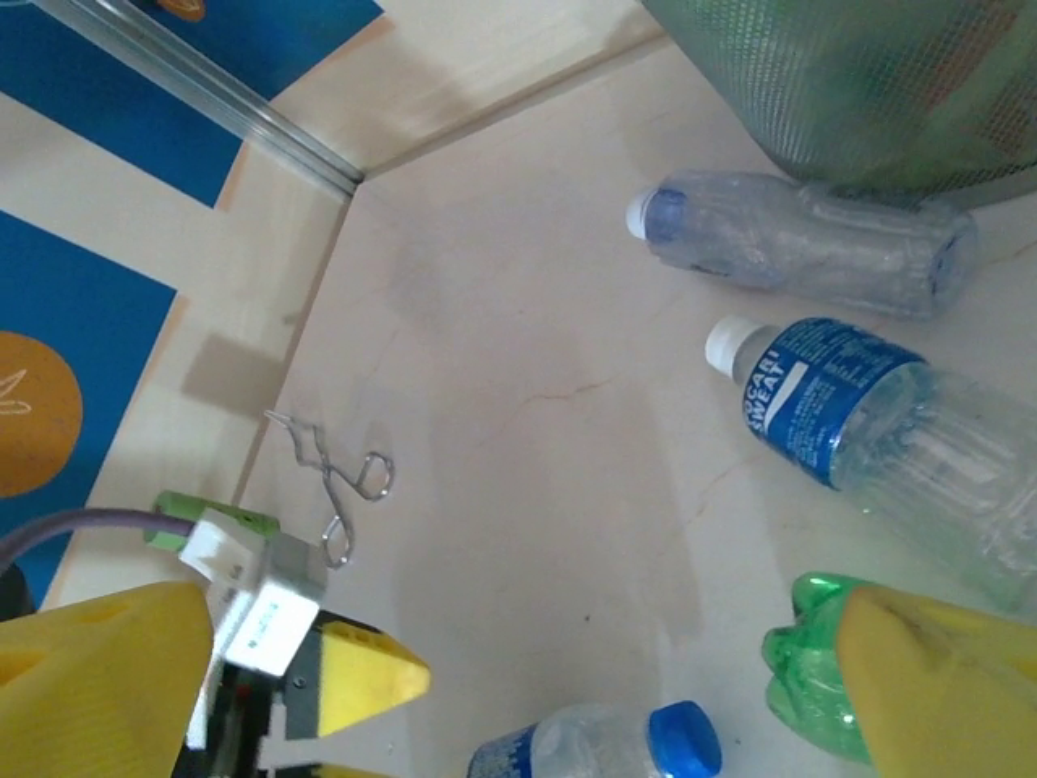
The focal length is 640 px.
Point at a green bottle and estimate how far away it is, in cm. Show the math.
Location: (806, 673)
Edge pixels: (814, 572), (816, 744)
Span in pixels = sqrt((816 - 814)**2 + (744 - 572)**2) = 172 px
Actual span ~ 5.8 cm
Distance from the camera = focal length * actual span / span in pixels = 640 * 5.8 / 172 = 21.6 cm
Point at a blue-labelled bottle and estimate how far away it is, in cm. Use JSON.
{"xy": [843, 406], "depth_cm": 23.7}
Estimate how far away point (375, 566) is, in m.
0.495
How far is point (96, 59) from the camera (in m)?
0.661
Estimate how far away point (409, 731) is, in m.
0.407
